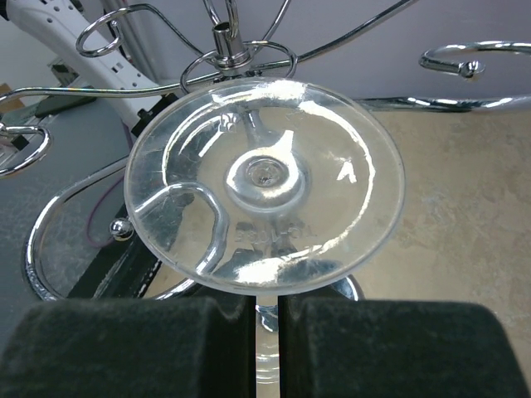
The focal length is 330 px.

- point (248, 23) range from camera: 63.6 cm
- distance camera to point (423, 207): 45.9 cm
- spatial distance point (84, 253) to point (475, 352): 58.4 cm
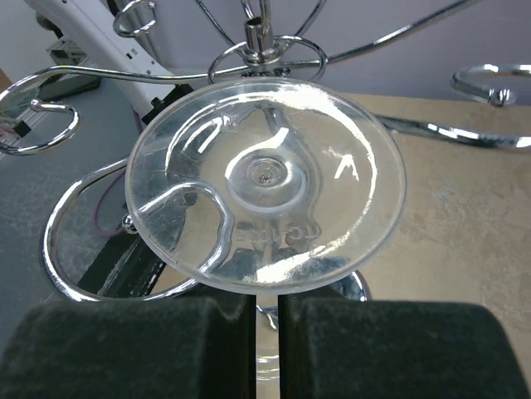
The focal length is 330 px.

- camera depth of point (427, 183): 48.3 cm
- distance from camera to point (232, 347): 5.1 cm
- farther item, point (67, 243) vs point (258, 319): Point (67, 243)
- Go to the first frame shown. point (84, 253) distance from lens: 51.7 cm
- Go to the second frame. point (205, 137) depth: 9.0 cm
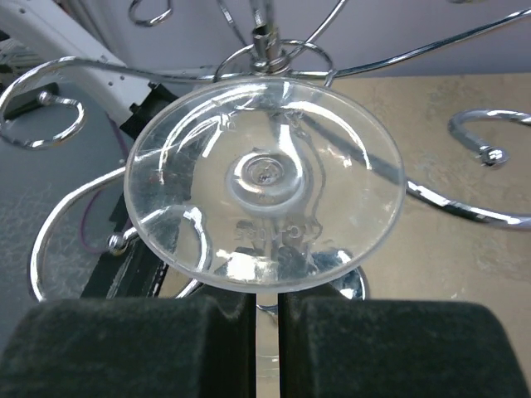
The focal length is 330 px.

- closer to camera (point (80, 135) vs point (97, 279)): Point (97, 279)
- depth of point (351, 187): 7.9 cm
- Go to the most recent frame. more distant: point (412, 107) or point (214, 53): Point (214, 53)
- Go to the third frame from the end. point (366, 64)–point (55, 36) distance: 49.9 cm
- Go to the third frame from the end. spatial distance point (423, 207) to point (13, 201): 75.3 cm
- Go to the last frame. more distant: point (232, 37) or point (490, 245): Point (232, 37)
